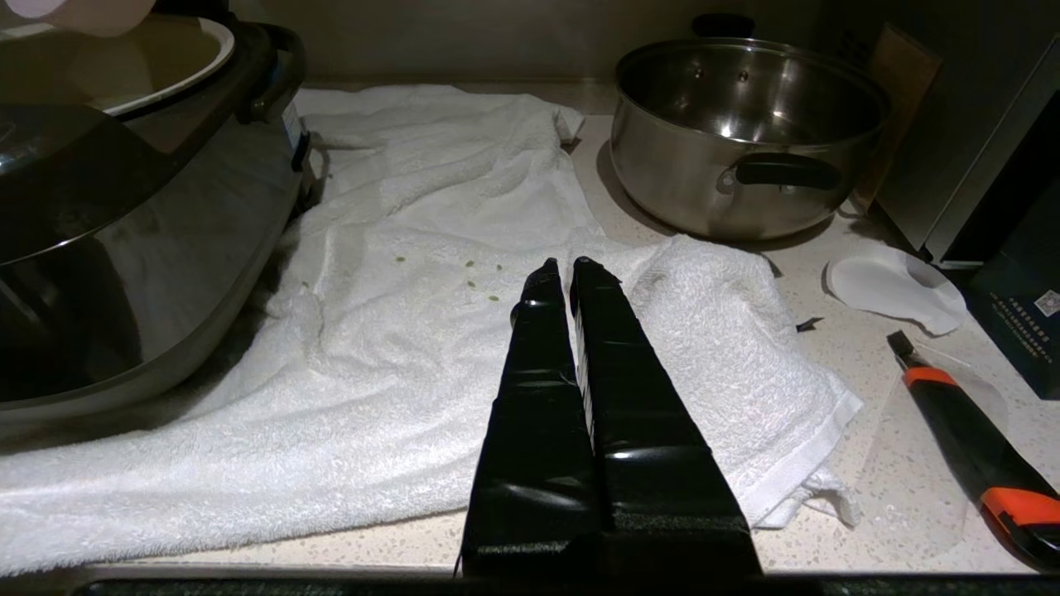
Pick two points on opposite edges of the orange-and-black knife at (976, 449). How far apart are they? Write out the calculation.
Physical size ≈ 3.8 cm
Endpoints: (953, 471), (998, 430)
Apparent size = √((998 − 953)² + (471 − 430)²) = 61 px
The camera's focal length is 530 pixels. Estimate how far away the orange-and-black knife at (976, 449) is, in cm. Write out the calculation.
Distance = focal length × physical size / apparent size = 530 × 3.8 / 61 = 33.0 cm
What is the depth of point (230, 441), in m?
0.33
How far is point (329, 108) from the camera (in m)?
0.65
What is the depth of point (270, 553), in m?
0.29
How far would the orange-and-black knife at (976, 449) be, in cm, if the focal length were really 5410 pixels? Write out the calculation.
Distance = focal length × physical size / apparent size = 5410 × 3.8 / 61 = 337.0 cm
